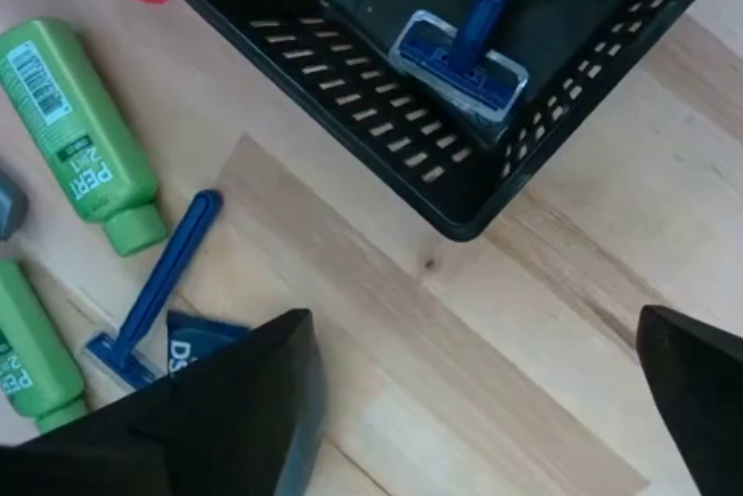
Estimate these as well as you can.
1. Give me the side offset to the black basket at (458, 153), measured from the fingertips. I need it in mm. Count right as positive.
-4
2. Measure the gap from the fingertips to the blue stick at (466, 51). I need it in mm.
98
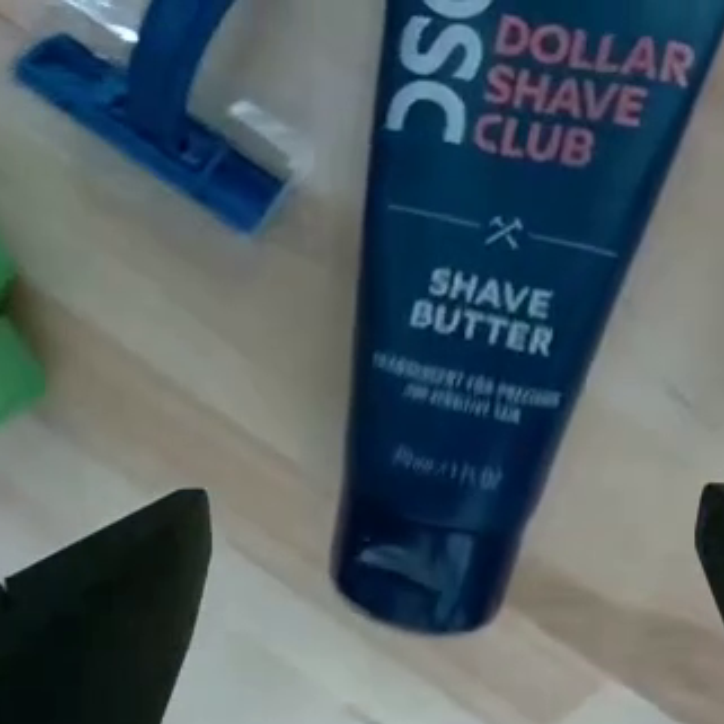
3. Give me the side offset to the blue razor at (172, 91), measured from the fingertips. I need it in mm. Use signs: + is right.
-41
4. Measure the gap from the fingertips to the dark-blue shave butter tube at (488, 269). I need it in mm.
39
